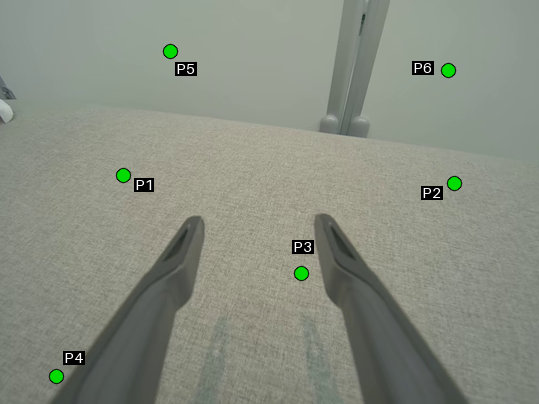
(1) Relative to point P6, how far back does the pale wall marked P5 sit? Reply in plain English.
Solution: Taking point P6 as the reference, the pale wall marked P5 is farther away by 7.6 centimeters.
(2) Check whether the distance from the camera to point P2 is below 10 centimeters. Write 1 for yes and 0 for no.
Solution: 0
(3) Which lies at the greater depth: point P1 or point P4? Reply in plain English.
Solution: Of the pair point P1 and point P4, the one farther out is point P1.
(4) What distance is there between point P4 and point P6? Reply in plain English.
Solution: Measured in 3D, the distance from point P4 to point P6 is 62.5 centimeters.
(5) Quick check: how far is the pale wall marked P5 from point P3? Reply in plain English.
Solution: In the real scene, the pale wall marked P5 and point P3 are separated by 57.5 centimeters, point to point.
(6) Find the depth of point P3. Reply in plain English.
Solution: Point P3 sits 16.9 centimeters from the camera.
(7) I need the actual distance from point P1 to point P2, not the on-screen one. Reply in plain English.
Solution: Measured point to point, point P1 and point P2 are 28.5 centimeters apart.
